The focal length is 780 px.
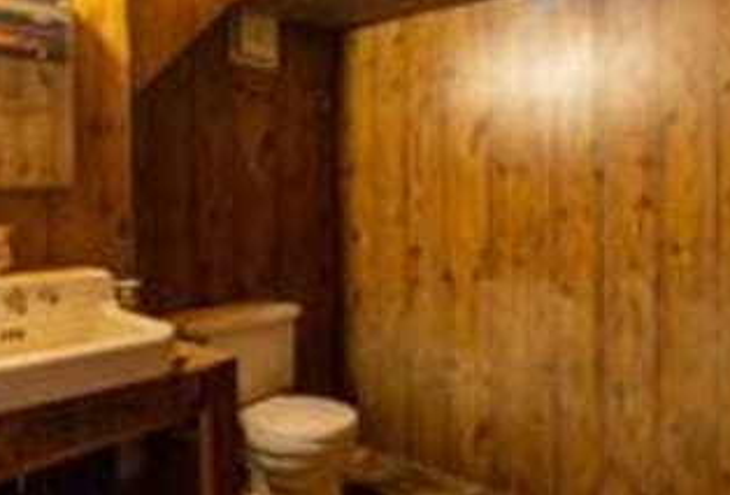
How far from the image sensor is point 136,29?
2.30 metres

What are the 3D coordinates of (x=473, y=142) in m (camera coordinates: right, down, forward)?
(0.38, -0.37, 2.76)

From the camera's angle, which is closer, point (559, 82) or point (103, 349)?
point (103, 349)

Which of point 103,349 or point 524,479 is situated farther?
point 524,479

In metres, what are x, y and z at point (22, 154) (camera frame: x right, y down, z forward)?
(-0.81, -0.22, 1.81)

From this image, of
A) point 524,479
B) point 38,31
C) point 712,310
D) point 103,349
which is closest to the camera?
point 103,349

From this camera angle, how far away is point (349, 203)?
3.18 m

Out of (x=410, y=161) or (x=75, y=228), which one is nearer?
(x=75, y=228)

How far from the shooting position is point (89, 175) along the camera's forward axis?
1984 millimetres

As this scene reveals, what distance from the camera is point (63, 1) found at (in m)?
1.86

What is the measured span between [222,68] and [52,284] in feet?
3.86

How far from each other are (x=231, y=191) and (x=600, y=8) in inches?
54.0

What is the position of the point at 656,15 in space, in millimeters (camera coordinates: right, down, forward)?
(846, -678, 2266)

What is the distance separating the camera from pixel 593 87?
241cm

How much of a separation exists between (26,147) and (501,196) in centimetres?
155

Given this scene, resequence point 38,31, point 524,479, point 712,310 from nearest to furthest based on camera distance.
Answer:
point 38,31
point 712,310
point 524,479

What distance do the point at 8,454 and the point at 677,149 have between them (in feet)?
6.16

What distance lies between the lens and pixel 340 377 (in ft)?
10.8

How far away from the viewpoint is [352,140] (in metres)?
3.15

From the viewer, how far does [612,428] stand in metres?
2.47

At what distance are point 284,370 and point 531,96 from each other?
4.12 feet

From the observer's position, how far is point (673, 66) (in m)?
2.24

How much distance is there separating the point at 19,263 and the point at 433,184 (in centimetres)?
153
